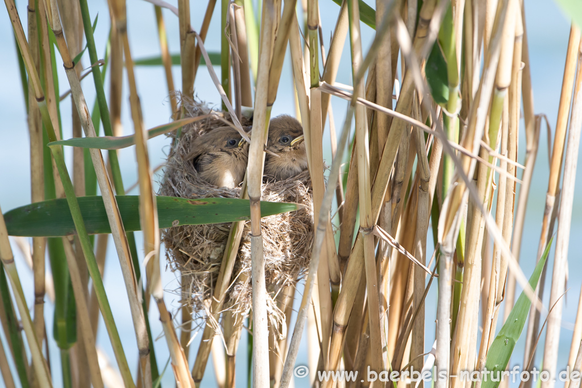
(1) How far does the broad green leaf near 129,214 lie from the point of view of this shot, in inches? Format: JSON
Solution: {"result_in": 13.5}
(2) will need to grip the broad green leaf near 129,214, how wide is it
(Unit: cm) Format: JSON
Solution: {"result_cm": 1.9}
